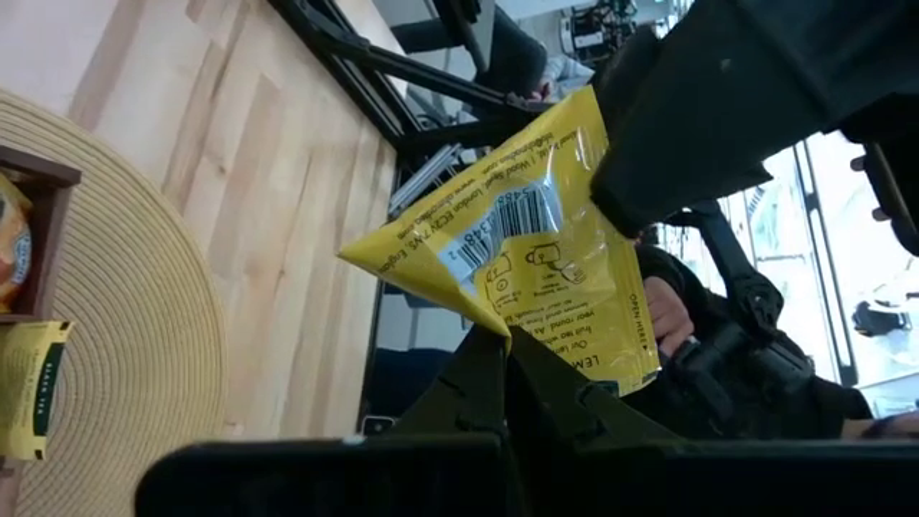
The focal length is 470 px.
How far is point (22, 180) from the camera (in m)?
0.244
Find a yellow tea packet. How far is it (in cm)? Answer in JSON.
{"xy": [503, 249], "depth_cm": 10.2}
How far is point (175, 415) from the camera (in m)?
0.367
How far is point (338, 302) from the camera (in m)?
0.575
